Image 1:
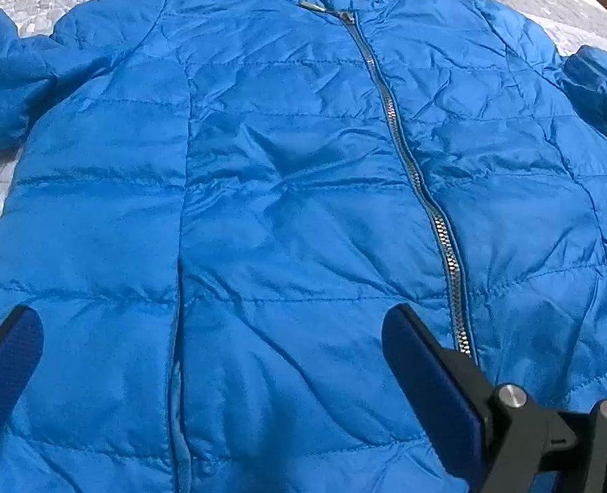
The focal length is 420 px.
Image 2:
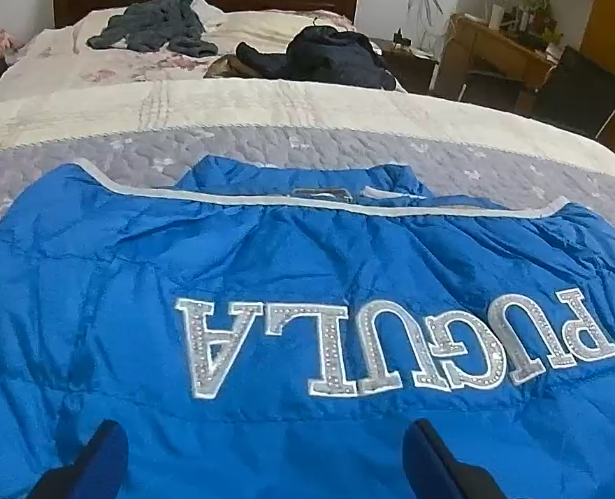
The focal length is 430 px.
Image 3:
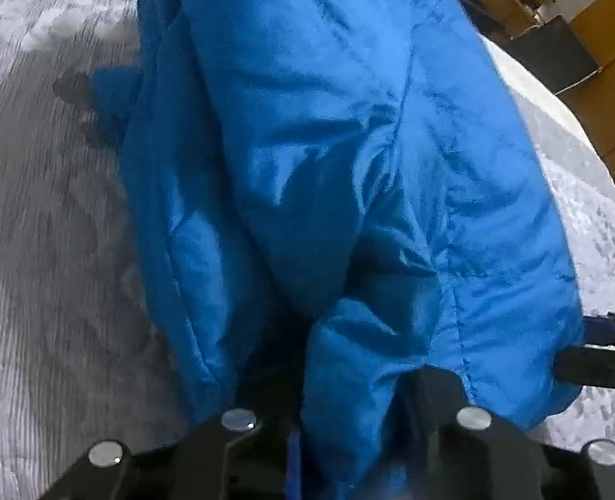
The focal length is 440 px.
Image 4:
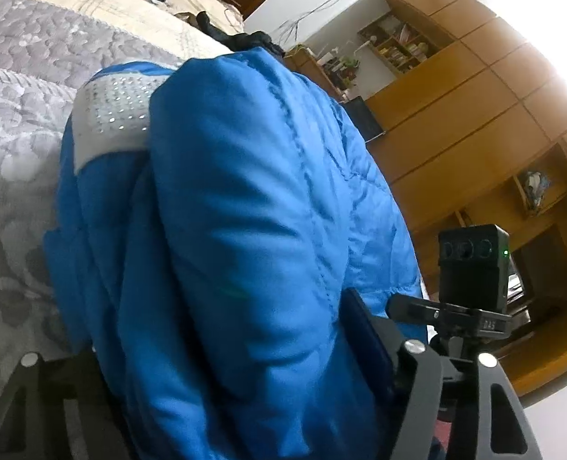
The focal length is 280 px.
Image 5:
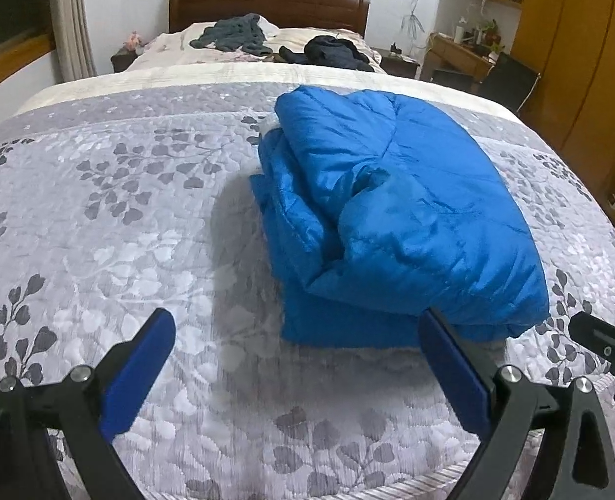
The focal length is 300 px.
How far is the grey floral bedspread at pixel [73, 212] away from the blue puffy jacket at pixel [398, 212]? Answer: Approx. 14.8 in.
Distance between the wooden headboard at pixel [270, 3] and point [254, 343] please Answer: Approx. 117.7 in.
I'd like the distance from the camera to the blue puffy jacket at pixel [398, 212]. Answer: Approx. 6.1 in.
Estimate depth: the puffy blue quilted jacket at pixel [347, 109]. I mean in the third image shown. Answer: Approx. 4.8 in.
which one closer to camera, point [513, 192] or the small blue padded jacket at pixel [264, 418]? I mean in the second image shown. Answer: The small blue padded jacket at pixel [264, 418].
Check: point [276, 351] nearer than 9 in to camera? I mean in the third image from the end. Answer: Yes.
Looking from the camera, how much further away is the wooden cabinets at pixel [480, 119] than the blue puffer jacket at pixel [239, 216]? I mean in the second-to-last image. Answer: Approx. 55.9 in.
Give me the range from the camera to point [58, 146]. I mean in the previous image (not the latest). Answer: Approx. 4.9 in.
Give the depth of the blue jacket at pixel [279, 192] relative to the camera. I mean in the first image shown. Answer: Approx. 8.2 in.
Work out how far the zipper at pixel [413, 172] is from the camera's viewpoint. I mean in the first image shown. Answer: Approx. 9.0 in.
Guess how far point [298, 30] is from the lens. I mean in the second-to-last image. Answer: Approx. 99.7 in.
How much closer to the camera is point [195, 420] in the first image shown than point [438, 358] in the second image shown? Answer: 1.7 in.
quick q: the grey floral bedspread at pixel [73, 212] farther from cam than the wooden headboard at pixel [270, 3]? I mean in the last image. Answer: No.
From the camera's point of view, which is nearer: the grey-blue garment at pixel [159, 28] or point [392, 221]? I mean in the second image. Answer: Point [392, 221].
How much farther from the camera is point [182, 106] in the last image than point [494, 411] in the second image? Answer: 12.3 in.
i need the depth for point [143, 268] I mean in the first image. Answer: Approx. 7.0 in.
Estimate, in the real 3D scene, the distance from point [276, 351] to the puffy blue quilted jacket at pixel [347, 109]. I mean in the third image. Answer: Approx. 2.8 in.
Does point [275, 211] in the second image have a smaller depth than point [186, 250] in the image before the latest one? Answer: No.
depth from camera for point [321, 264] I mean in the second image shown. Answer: Approx. 9.2 in.
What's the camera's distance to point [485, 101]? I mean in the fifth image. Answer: Approx. 29.9 in.
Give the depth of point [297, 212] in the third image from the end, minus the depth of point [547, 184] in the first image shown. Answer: -4.7 in.
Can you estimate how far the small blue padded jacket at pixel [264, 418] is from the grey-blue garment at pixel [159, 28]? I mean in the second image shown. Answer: Approx. 86.7 in.
